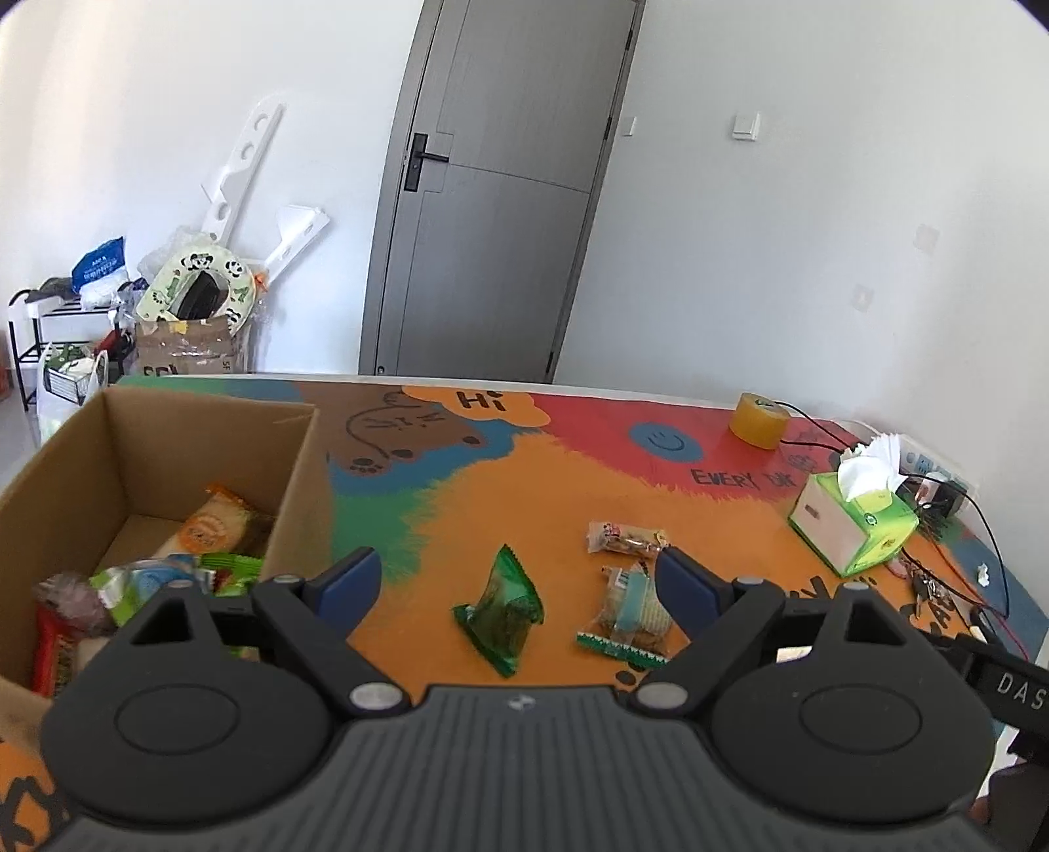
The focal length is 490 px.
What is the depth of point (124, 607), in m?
0.151
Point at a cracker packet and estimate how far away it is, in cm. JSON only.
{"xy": [630, 613], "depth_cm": 26.7}
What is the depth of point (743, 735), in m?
0.049
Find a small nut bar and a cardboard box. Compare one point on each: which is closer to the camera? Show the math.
Small nut bar: pixel (627, 536), depth ≈ 34.0 cm
Cardboard box: pixel (197, 459), depth ≈ 23.8 cm
Comparison: 23.8 < 34.0
Answer: cardboard box
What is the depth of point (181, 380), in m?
0.429
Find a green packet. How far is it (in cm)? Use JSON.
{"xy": [502, 607], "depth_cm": 23.9}
